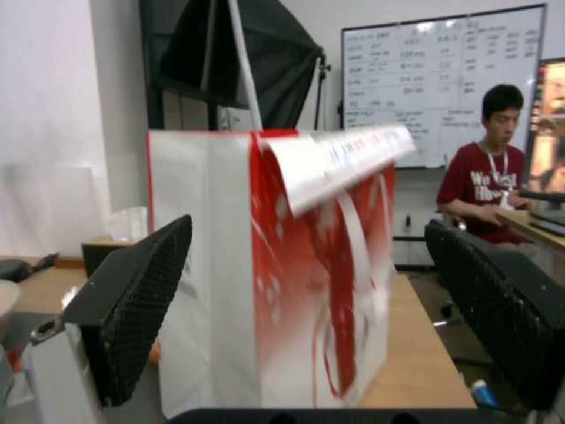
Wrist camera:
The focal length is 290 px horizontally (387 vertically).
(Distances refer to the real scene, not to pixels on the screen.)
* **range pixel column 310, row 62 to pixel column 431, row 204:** 1.87 m
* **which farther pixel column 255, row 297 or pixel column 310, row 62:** pixel column 310, row 62
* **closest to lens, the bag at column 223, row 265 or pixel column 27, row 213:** the bag at column 223, row 265
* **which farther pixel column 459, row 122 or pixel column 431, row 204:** pixel column 431, row 204
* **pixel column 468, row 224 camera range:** 1.68 m
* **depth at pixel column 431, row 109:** 2.24 m
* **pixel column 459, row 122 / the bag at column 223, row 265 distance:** 2.50 m
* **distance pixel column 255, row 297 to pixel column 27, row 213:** 1.03 m
